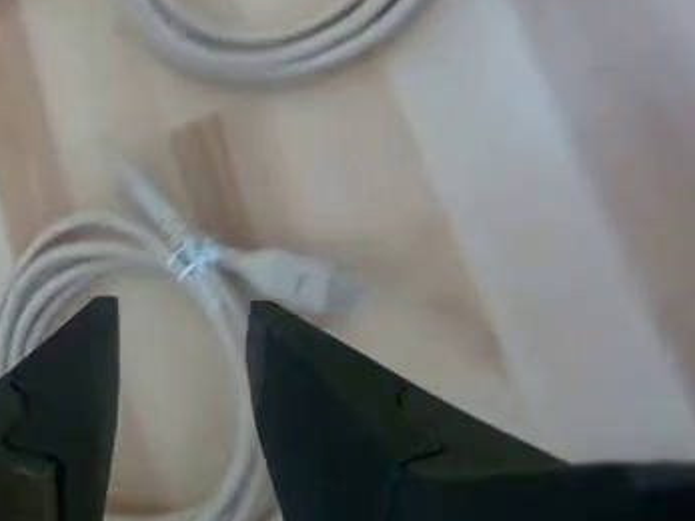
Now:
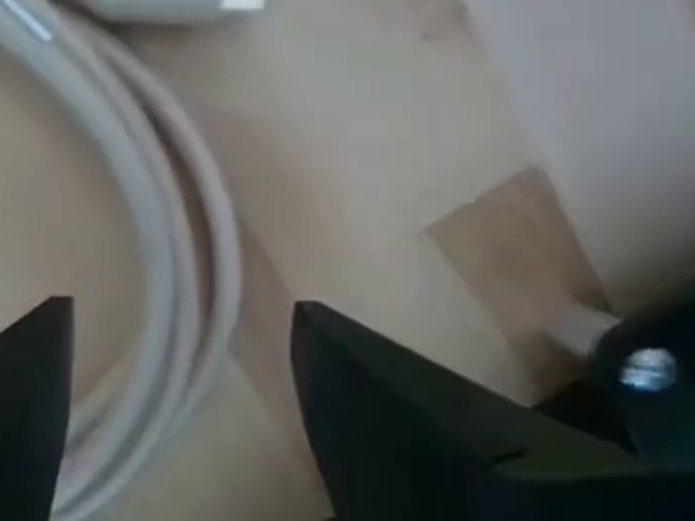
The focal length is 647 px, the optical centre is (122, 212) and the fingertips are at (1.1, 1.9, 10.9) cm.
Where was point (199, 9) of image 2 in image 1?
[310, 308]
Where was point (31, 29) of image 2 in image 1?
[211, 302]
